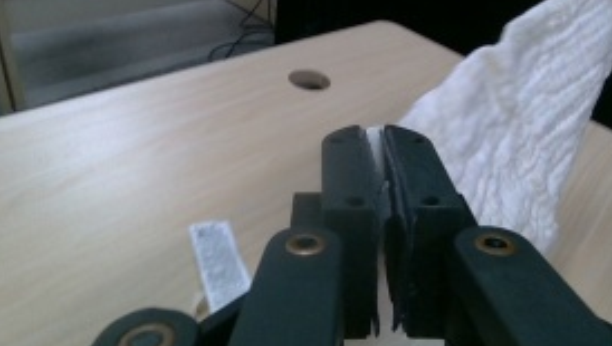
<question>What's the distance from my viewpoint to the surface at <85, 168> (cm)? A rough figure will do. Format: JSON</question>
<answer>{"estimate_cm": 39}</answer>
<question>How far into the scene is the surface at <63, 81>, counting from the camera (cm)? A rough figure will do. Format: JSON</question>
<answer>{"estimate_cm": 162}</answer>
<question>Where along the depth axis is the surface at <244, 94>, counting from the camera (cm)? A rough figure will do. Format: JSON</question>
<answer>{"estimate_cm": 51}</answer>
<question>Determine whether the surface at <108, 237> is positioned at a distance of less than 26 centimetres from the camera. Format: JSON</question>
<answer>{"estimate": false}</answer>
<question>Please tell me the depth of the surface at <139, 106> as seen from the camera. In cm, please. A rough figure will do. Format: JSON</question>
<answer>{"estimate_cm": 47}</answer>
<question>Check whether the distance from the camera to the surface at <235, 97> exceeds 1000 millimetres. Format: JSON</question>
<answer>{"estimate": false}</answer>
